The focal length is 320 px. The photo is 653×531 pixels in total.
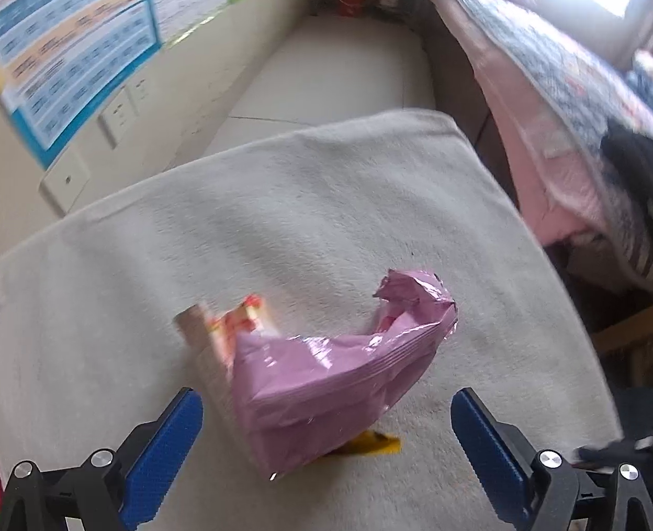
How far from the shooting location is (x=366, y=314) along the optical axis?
0.707ft

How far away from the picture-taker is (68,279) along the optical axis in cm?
20.6

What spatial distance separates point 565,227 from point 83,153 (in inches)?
28.86

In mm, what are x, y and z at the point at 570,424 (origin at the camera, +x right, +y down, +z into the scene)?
(203, 123, 183)

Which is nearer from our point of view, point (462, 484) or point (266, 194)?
point (462, 484)

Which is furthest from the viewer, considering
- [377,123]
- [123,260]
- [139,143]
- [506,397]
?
[139,143]

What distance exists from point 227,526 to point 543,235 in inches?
17.25

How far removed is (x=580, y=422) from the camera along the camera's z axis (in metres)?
0.184

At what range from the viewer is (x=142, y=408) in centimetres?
17.0

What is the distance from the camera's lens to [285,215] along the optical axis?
0.248 m

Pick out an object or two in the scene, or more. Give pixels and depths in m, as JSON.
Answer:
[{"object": "yellow scrap", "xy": [378, 445], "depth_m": 0.141}]

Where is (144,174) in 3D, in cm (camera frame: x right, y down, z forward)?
(-41.4, -22.1, 63.6)

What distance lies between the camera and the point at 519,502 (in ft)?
0.172

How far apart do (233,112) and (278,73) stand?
1.085 ft

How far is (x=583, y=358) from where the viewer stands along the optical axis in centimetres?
21.2

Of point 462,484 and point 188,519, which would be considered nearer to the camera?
point 188,519

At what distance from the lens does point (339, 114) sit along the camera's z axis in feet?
3.400

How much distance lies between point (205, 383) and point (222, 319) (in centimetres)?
4.8
